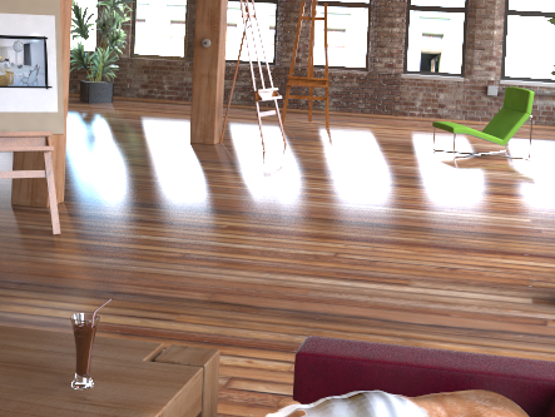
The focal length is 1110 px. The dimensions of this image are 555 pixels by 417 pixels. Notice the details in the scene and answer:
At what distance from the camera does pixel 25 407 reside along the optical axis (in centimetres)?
277

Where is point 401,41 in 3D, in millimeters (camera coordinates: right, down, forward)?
(1891, -2529, 16720)

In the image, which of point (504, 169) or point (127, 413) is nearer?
point (127, 413)

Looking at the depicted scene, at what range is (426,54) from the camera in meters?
16.8

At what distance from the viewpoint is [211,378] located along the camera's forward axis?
320cm

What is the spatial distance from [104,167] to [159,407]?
7817mm

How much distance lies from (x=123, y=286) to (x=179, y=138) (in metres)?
6.94

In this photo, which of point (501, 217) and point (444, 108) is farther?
point (444, 108)

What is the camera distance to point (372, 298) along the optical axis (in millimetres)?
6131

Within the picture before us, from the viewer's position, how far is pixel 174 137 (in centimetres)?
1308

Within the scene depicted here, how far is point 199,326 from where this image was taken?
5475 mm

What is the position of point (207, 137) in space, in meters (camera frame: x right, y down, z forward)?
(-0.79, -0.81, 12.54)

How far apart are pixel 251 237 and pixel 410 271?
49.9 inches

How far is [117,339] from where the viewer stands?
3.32 metres

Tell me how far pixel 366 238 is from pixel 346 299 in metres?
1.69

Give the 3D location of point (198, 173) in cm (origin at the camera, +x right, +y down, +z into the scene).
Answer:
(-73, -33, 1034)

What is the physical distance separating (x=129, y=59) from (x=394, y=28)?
427 centimetres

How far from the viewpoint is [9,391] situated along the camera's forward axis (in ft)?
9.42

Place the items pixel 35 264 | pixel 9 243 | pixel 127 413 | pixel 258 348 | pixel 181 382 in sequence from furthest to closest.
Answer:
pixel 9 243 > pixel 35 264 > pixel 258 348 > pixel 181 382 > pixel 127 413

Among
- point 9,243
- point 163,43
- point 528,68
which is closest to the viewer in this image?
point 9,243

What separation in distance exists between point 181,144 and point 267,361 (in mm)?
7615

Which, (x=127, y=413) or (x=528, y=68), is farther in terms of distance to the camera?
(x=528, y=68)

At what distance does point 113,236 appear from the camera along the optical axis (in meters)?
7.44
